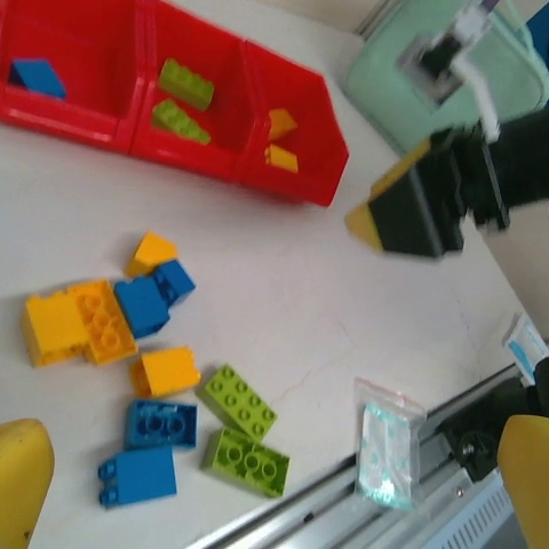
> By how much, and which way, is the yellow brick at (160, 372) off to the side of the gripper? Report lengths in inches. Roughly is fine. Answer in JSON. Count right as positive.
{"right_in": -3}
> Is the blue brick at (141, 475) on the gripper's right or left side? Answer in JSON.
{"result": "left"}
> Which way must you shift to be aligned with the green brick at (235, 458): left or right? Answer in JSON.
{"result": "left"}
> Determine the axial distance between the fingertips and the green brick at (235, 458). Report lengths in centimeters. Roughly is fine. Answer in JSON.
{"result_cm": 18}
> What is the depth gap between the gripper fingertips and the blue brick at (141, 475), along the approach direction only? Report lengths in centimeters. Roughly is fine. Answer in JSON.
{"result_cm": 13}
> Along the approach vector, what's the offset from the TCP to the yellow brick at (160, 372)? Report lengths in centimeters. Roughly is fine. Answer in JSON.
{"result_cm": 20}
